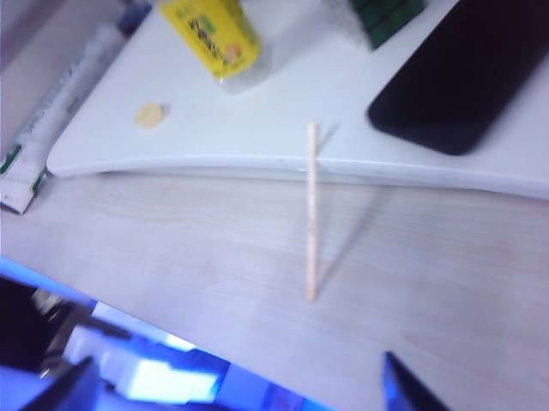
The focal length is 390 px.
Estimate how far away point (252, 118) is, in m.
0.37
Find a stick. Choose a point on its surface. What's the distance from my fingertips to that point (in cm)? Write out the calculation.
Where the fingertips would meet: at (242, 355), depth ≈ 9.6 cm
Stick: at (311, 128), depth ≈ 30.8 cm
Forward = object depth - fingertip depth = 30.8 - 9.6 = 21.2 cm
Right of the fingertips ≈ 3.5 cm
Down from the fingertips ≈ -9.8 cm
Distance = sqrt(forward^2 + right^2 + down^2) = sqrt(21.2^2 + 3.5^2 + (-9.8)^2) = 23.6 cm
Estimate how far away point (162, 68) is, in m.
0.53
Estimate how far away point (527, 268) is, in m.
0.24
